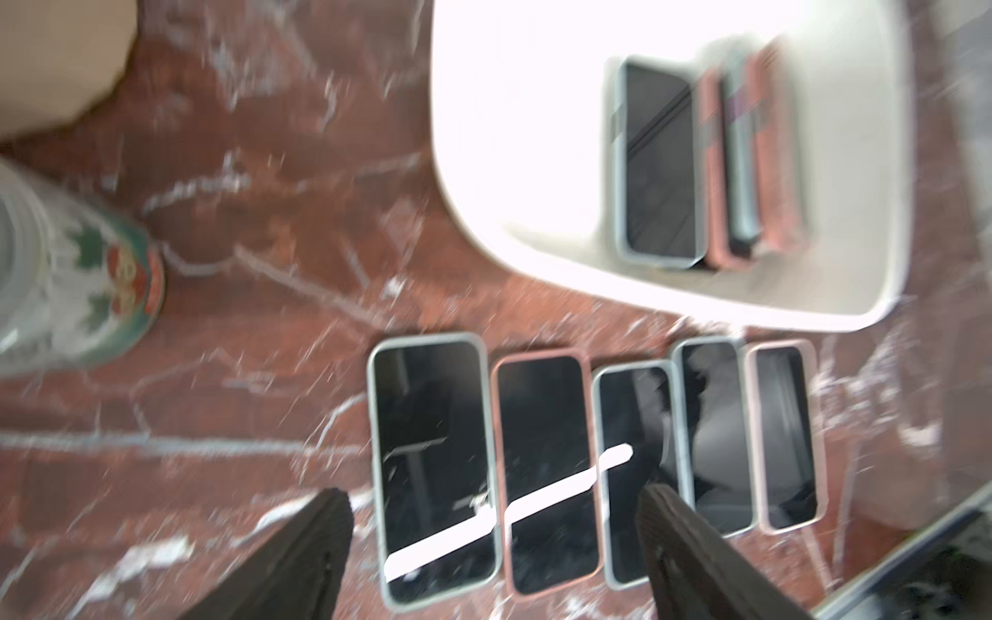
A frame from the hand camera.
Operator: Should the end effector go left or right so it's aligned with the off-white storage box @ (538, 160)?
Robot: right
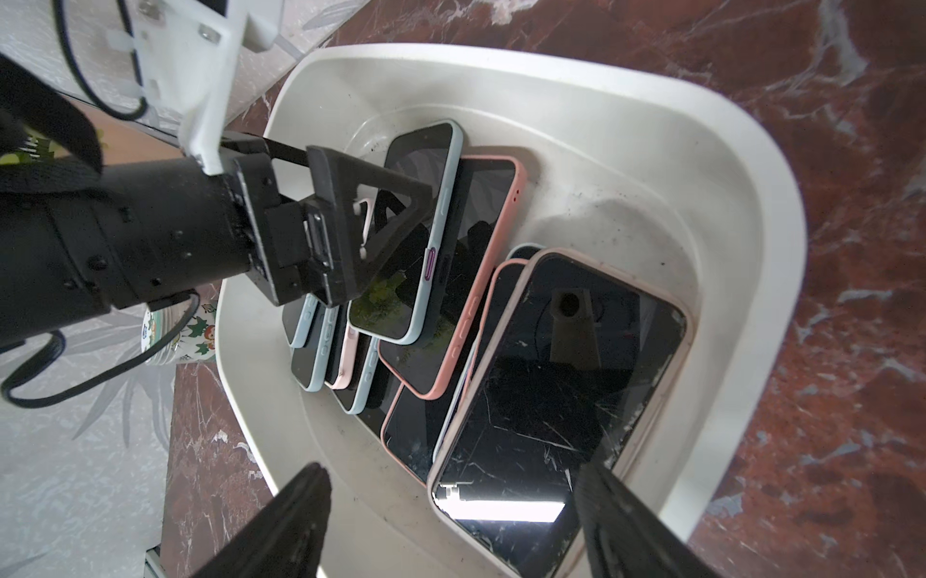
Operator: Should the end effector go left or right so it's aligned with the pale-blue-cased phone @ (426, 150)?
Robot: left
